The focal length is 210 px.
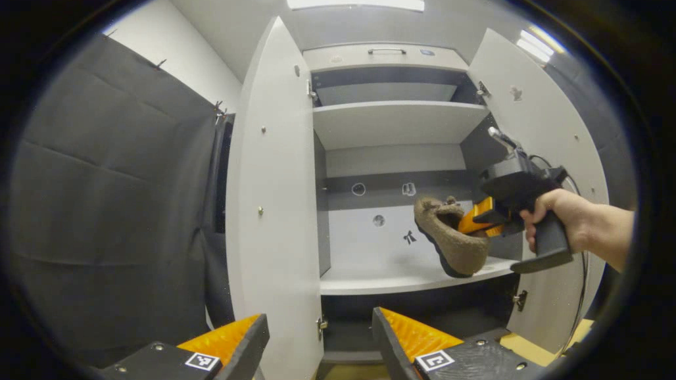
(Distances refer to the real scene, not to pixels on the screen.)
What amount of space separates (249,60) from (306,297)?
8.214 ft

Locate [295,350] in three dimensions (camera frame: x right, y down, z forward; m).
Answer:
(-0.050, 0.241, 0.198)

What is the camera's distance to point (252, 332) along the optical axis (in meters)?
0.098

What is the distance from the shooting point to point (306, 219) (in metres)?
0.338

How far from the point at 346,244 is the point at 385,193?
0.231 meters

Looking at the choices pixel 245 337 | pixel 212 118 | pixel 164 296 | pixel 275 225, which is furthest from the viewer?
pixel 212 118

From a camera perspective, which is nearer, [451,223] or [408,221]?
[451,223]

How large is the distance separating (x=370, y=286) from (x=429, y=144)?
608mm

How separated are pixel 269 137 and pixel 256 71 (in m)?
0.098

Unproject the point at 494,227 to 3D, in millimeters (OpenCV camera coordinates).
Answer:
(256, 58, 266)

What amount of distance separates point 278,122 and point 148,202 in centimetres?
77.4

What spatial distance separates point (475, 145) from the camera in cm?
58.5

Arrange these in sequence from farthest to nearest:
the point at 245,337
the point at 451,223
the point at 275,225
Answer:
the point at 451,223, the point at 275,225, the point at 245,337

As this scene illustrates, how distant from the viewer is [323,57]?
52.9 cm

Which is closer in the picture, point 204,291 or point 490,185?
point 490,185

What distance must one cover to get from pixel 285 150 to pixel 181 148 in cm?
91.3

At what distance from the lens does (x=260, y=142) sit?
0.669 feet

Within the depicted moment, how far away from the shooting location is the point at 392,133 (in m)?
0.643

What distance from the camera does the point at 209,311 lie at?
2.344 feet

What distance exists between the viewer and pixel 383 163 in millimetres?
724

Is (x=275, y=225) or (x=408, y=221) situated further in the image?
(x=408, y=221)

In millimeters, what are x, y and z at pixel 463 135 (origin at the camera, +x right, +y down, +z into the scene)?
(444, -228, 626)

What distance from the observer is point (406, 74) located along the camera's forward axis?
21.46 inches
